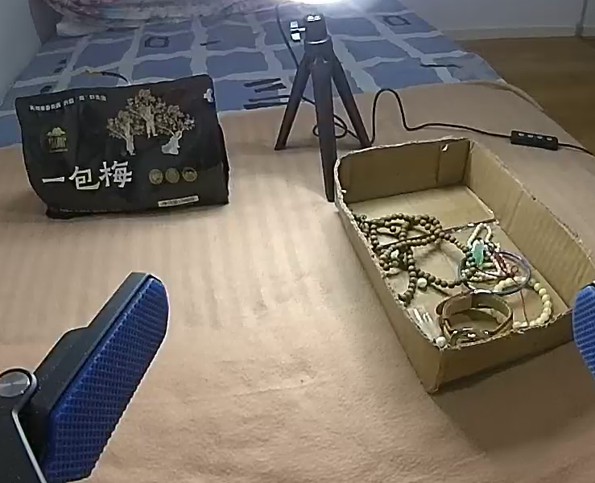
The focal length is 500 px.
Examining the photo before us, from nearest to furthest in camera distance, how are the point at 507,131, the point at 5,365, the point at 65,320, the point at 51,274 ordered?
the point at 5,365 < the point at 65,320 < the point at 51,274 < the point at 507,131

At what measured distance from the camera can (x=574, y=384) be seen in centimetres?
34.5

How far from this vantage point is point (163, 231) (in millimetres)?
525

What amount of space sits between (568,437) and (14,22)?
123.6 centimetres

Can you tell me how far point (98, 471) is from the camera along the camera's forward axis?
1.051 ft

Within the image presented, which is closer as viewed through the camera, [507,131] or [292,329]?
[292,329]

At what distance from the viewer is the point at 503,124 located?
0.666 meters

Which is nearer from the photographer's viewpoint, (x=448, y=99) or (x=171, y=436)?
(x=171, y=436)

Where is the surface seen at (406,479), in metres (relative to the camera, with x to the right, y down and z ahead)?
(0.068, 0.168, 0.310)

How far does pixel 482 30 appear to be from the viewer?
1.831 metres

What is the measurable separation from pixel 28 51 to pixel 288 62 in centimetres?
68.7

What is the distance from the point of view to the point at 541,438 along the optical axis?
1.039 feet

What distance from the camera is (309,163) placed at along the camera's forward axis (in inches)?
24.12

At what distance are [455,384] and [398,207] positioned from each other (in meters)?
0.221

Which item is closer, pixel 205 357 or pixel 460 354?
pixel 460 354

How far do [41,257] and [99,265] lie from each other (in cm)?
7.6

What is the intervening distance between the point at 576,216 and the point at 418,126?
26.7cm

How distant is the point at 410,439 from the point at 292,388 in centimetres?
9.6

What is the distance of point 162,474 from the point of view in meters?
0.321

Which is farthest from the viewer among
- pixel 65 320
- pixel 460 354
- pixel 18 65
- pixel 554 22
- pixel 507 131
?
pixel 554 22

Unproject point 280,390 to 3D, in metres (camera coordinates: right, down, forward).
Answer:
(-0.015, 0.116, 0.373)

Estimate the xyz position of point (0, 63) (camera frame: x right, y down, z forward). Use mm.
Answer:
(-656, -337, 882)

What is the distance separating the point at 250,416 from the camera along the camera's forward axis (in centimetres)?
35.8
